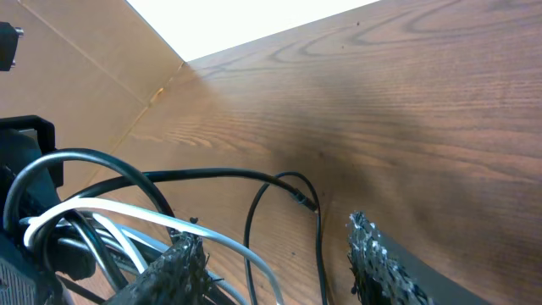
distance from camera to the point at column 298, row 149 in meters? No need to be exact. 0.39
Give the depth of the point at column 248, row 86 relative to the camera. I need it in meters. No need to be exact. 0.59
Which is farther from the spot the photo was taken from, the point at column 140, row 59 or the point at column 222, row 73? point at column 140, row 59
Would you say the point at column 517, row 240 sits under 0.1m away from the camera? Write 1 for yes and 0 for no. 0
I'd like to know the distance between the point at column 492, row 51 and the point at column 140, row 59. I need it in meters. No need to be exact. 0.92
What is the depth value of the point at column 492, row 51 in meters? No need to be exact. 0.30
